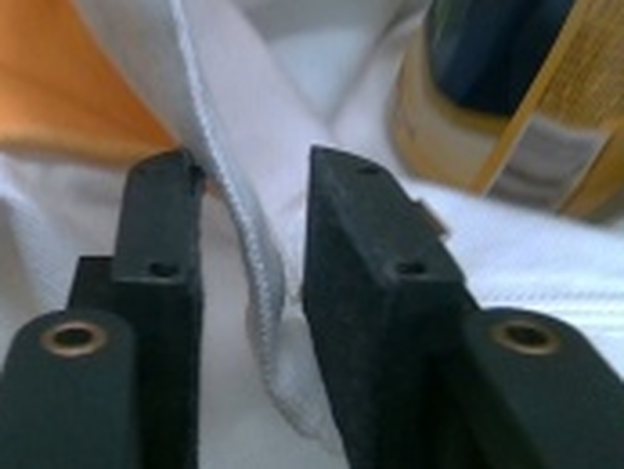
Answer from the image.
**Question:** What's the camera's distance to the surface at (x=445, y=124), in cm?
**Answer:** 17.9 cm, roughly.

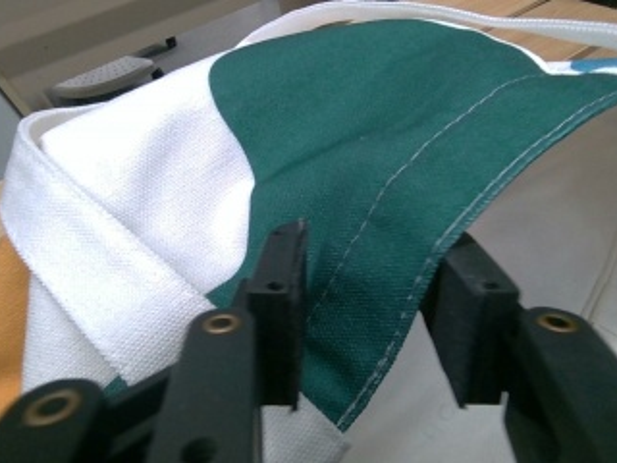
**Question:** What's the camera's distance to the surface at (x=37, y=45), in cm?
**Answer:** 119.7 cm, roughly.

